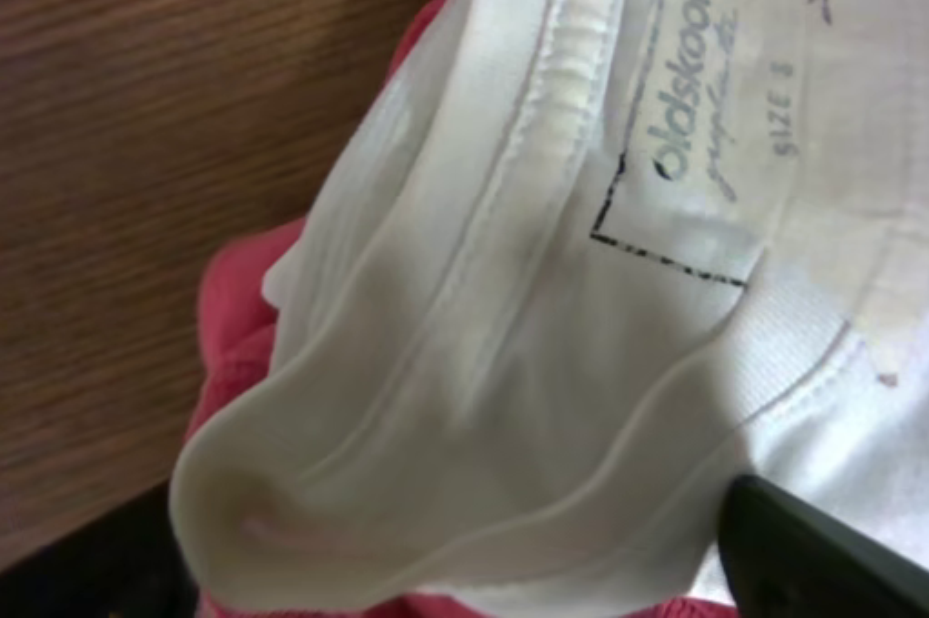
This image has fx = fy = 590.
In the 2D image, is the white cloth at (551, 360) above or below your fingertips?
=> above
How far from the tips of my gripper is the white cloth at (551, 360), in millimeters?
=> 31
